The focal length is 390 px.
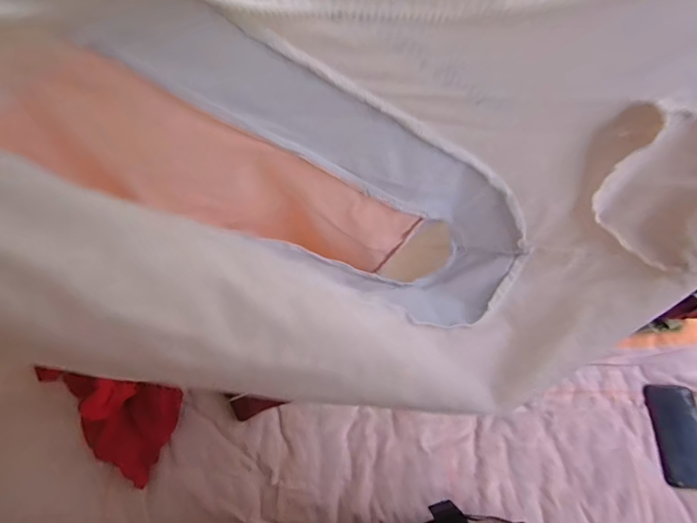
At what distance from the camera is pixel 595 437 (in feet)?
2.243

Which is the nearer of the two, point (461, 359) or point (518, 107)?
point (518, 107)

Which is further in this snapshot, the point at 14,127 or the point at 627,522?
the point at 627,522

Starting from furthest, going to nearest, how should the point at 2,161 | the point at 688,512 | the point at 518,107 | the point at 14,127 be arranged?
the point at 688,512 → the point at 518,107 → the point at 14,127 → the point at 2,161

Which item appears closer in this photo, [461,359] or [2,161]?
[2,161]

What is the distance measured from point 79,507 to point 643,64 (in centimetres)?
96.3

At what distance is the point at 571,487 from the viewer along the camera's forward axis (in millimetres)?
658

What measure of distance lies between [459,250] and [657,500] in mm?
636

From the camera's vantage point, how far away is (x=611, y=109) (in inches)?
9.65

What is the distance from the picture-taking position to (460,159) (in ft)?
0.815

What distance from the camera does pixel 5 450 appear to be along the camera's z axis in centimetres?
66.6

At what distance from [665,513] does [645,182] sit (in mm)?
632

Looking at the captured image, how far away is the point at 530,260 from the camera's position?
315mm

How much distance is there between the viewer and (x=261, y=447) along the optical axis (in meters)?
0.702

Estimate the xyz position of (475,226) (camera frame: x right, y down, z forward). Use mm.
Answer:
(102, -29, 321)

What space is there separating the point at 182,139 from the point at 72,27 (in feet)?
0.191

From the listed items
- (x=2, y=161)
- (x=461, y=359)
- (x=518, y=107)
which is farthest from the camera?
(x=461, y=359)

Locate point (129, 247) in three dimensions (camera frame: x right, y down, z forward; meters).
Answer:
(-0.091, -0.006, 0.163)

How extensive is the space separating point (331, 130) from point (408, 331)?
136 mm

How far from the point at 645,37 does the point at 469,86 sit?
0.102 metres

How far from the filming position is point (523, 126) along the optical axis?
0.248 m

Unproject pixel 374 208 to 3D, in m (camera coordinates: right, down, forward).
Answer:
(0.017, -0.034, 0.253)

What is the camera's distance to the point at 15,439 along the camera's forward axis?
685 mm
